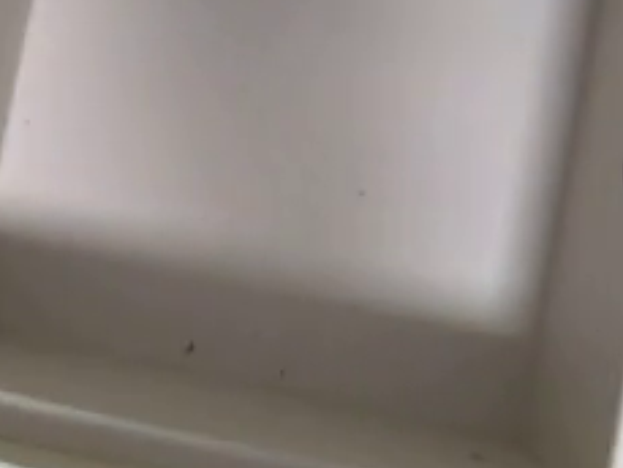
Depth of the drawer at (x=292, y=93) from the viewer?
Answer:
Around 18.7 in
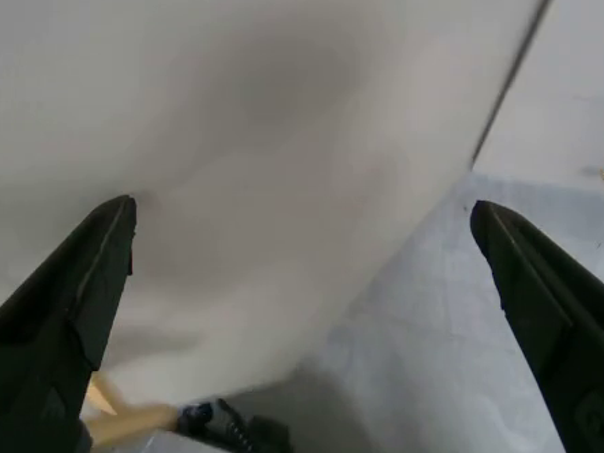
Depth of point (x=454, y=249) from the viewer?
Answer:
Around 28.9 in
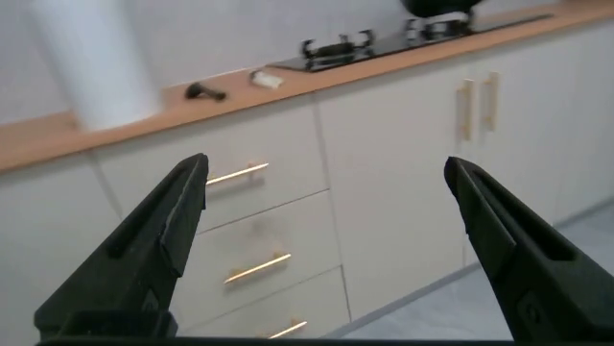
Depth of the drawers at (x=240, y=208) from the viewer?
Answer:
Around 24.9 in
